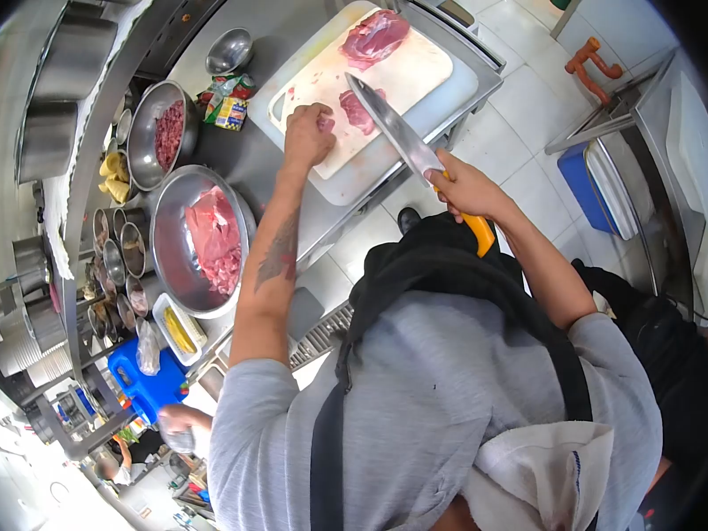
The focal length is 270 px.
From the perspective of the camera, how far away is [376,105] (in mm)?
391

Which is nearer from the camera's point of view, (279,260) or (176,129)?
(279,260)

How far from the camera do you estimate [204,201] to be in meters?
0.545

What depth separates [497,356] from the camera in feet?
0.712

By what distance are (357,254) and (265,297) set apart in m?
1.087

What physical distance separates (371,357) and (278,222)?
0.765ft

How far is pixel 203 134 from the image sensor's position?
60.0 centimetres

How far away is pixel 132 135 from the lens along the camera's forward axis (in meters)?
0.564

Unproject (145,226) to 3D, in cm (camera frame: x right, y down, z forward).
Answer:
(-71.9, -14.4, 72.8)

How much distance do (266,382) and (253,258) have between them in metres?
0.183

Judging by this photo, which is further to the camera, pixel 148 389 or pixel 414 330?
pixel 148 389

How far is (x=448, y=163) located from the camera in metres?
0.362

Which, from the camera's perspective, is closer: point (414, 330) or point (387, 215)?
point (414, 330)

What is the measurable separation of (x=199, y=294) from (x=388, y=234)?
3.157 ft

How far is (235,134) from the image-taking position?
576mm

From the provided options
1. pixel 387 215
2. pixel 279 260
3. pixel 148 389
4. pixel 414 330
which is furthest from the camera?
pixel 387 215

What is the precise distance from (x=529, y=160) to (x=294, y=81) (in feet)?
4.167

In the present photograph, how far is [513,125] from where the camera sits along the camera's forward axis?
1112 millimetres

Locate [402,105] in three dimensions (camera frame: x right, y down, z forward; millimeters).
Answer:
(93, -294, 430)

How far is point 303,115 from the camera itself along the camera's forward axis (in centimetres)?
41.2

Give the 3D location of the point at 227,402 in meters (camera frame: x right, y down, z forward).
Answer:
(-0.131, 0.144, 0.237)

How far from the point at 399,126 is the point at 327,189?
19.5 centimetres

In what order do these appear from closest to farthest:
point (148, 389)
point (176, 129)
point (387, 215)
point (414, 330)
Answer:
point (414, 330)
point (176, 129)
point (148, 389)
point (387, 215)
